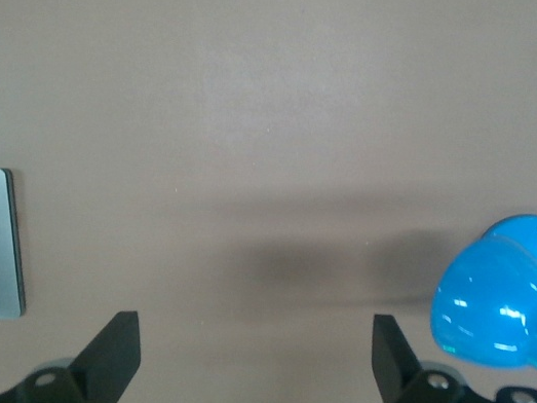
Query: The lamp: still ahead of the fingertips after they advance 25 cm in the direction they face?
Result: no
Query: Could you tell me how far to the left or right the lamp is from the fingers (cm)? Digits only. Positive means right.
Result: 18.4
